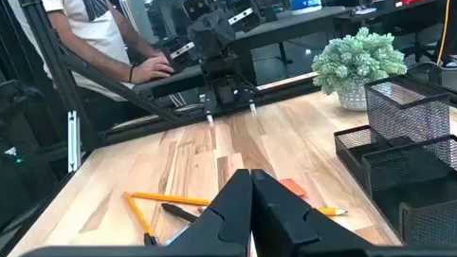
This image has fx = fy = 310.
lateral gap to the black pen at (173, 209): 8.4 cm to the left.
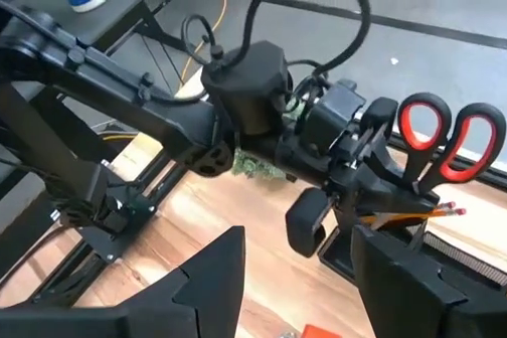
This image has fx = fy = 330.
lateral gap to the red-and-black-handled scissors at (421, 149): 12.1 cm to the right.
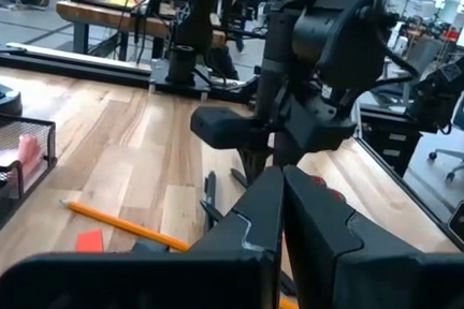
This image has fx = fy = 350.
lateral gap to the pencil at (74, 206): 19.2 cm to the left.
